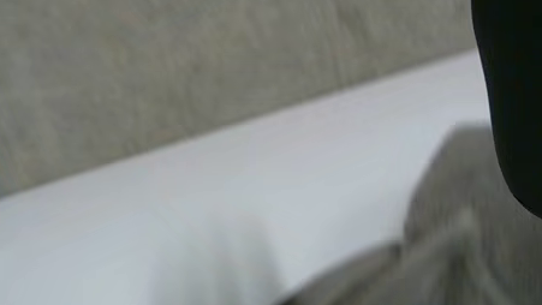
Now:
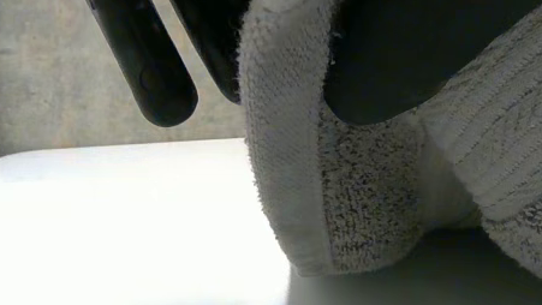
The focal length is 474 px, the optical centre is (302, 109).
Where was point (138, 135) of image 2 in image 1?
[96, 158]
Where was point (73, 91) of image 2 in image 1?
[17, 134]
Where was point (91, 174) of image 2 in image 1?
[57, 221]
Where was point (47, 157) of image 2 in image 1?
[11, 208]
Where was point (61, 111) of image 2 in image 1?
[12, 155]
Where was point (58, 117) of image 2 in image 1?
[10, 162]
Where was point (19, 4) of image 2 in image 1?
out of view
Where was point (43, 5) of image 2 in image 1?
out of view
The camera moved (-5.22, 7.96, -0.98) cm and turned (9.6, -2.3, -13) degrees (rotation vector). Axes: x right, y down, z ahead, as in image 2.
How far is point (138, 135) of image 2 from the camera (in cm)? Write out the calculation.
Match in image 1: (96, 158)
Lens distortion: small
With the camera's turn undone = (96, 158) rotated by (-9.6, 2.3, 13) degrees = (99, 192)
Parallax in y = 192 − 135 = 57 px
Pixels from centre = 192 − 109 = 83 px
Depth = (focal length × move down − pixels from centre × move ahead) ÷ parallax = (474 × 7.96 − 83 × (-0.98)) ÷ 57 = (3773.04 − (-81.34)) ÷ 57 = 3854.38 ÷ 57 = 67.6 cm
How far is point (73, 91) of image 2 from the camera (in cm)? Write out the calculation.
Match in image 1: (17, 134)
Lens distortion: small
With the camera's turn undone = (17, 134) rotated by (-9.6, 2.3, 13) degrees = (32, 150)
Parallax in y = 150 − 91 = 59 px
Pixels from centre = 150 − 109 = 41 px
Depth = (focal length × move down − pixels from centre × move ahead) ÷ parallax = (474 × 7.96 − 41 × (-0.98)) ÷ 59 = (3773.04 − (-40.18)) ÷ 59 = 3813.22 ÷ 59 = 64.6 cm
